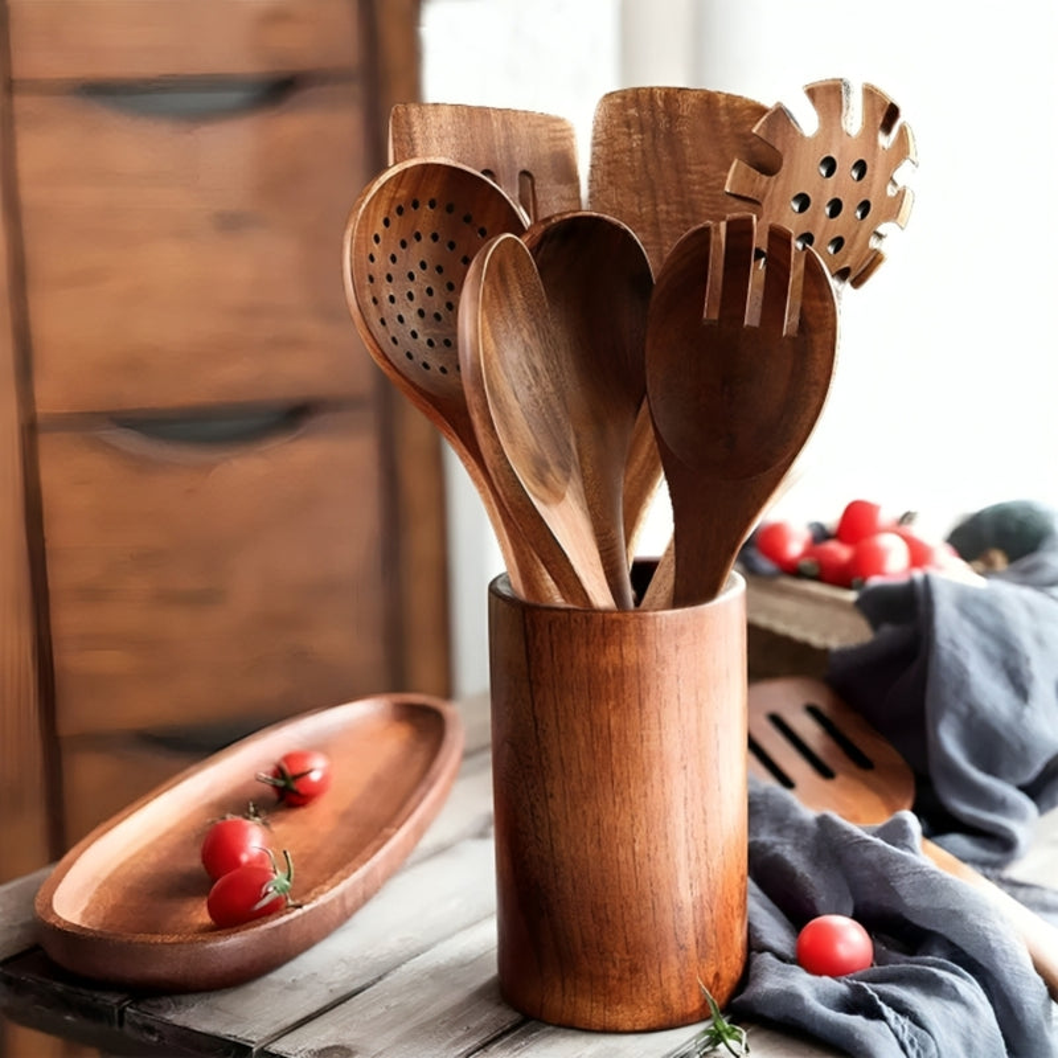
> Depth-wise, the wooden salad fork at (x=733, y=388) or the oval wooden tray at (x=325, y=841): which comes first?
wooden salad fork
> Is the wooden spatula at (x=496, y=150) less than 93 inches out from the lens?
yes
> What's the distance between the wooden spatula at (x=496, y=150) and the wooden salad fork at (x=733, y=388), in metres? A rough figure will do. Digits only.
0.16
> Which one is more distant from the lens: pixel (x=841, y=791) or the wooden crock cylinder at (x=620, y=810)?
pixel (x=841, y=791)
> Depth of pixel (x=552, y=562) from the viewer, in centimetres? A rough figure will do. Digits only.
92
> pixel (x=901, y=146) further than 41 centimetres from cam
yes
